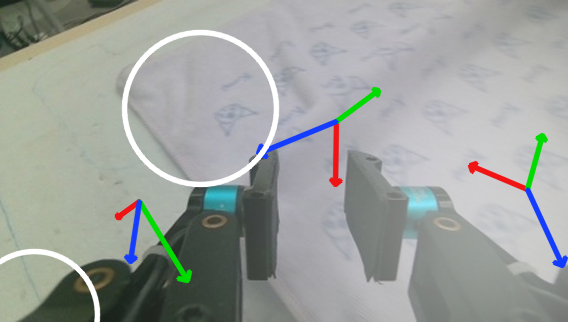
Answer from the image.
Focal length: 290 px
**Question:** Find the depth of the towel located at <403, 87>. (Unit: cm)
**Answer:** approx. 21.6 cm

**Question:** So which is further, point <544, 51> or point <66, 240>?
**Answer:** point <544, 51>

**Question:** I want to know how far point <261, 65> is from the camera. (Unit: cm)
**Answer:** approx. 24.7 cm

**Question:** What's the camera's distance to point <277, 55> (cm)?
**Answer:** approx. 25.3 cm

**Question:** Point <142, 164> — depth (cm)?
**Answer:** approx. 19.3 cm

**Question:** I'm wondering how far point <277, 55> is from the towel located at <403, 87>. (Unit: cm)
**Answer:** approx. 10.8 cm

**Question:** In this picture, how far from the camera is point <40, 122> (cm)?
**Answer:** approx. 22.7 cm

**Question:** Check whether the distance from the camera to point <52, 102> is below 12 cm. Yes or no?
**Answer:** no

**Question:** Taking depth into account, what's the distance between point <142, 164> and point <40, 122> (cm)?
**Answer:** approx. 10.8 cm

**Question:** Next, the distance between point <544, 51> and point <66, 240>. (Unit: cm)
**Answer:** approx. 36.3 cm

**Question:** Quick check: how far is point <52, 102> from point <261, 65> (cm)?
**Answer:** approx. 17.8 cm

